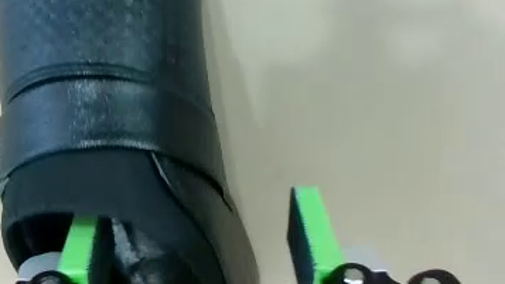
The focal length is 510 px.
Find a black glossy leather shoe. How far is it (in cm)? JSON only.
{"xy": [106, 133], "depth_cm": 14.2}
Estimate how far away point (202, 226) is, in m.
0.133
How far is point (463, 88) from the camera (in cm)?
19.8
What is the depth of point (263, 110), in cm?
21.7
